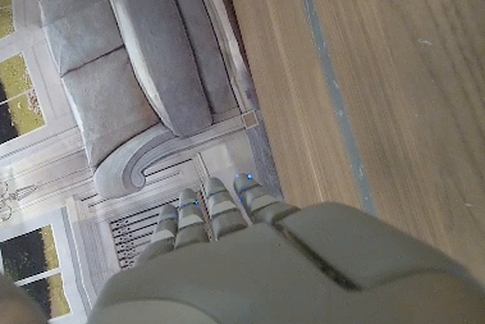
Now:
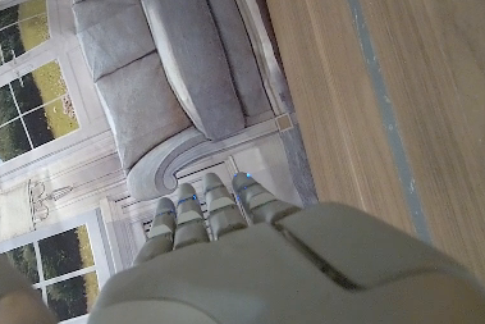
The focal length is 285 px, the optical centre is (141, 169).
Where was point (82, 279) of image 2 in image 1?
[46, 282]
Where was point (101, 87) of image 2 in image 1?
[68, 83]
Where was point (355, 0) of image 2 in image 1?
out of view
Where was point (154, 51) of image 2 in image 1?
[121, 47]
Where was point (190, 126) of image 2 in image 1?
[157, 122]
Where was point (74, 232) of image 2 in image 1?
[38, 233]
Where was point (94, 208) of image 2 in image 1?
[59, 207]
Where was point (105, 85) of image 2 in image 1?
[72, 80]
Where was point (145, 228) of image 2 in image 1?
[112, 227]
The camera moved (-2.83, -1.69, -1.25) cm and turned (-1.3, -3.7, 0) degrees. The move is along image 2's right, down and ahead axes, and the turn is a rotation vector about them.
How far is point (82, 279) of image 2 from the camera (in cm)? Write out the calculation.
Match in image 1: (46, 282)
Lens distortion: small, but non-square pixels can throw off triangulation
Depth by eye ≈ 58.2 cm
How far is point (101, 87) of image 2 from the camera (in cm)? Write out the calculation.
Match in image 1: (68, 83)
Lens distortion: small, but non-square pixels can throw off triangulation
Depth by eye ≈ 59.8 cm
